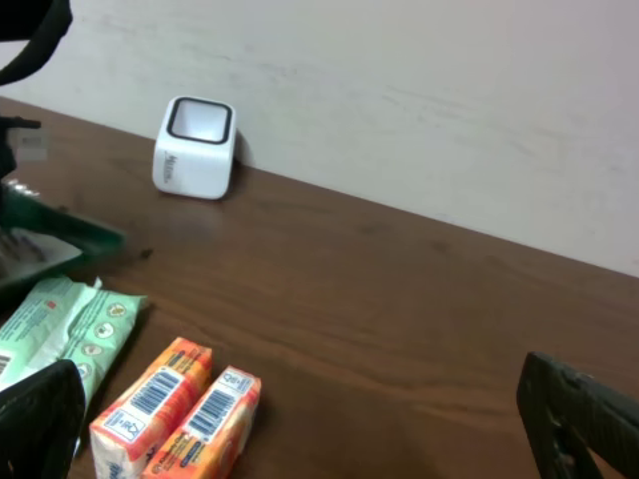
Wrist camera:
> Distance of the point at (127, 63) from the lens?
about 23.0 in
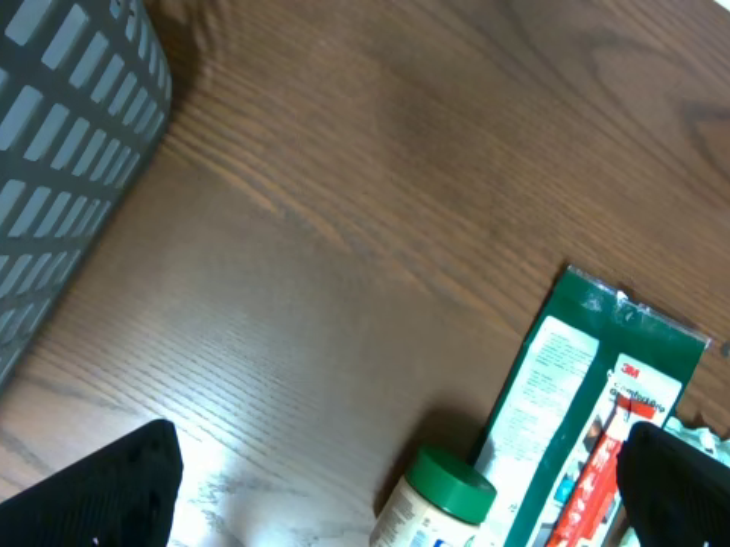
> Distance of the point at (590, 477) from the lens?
about 15.1 in
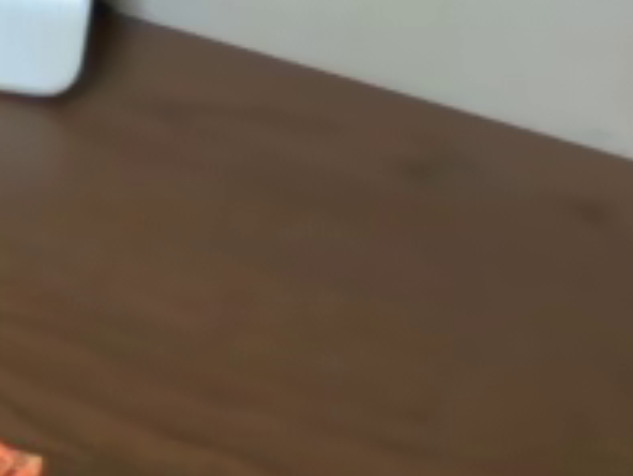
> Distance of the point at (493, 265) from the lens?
about 19.0 in
